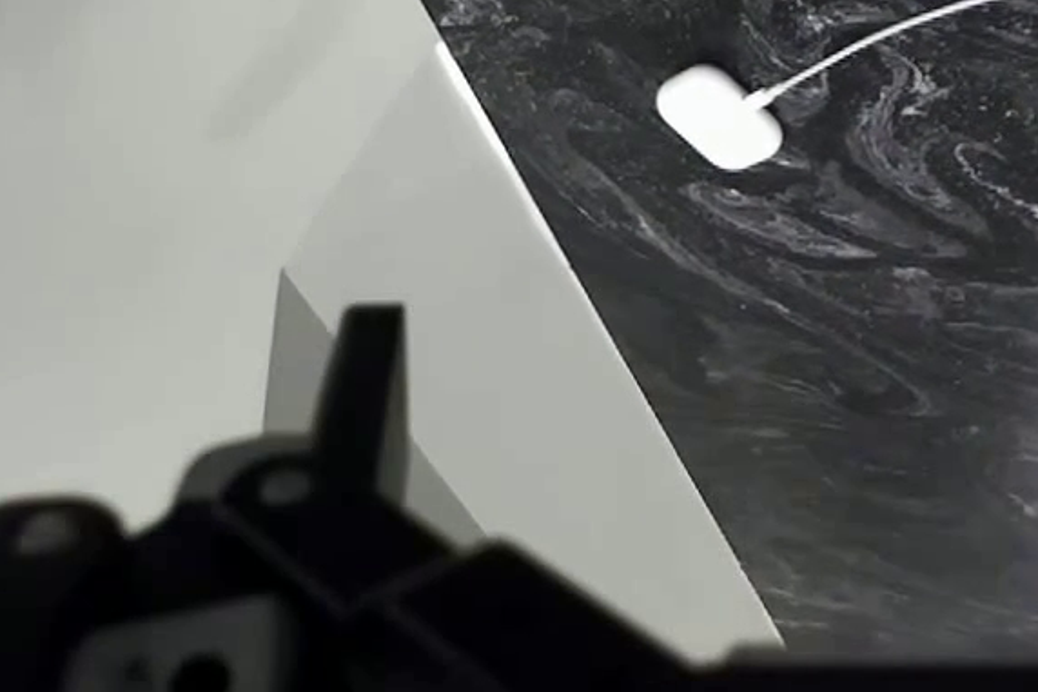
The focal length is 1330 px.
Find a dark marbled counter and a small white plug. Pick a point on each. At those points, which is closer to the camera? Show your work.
Dark marbled counter: at (881, 420), depth: about 83.8 cm
Small white plug: at (723, 118), depth: about 65.0 cm
Depths: 65.0 < 83.8
Closer to the camera: small white plug
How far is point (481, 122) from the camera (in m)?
0.778
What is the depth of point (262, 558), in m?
0.107
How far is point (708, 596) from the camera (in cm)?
111.2
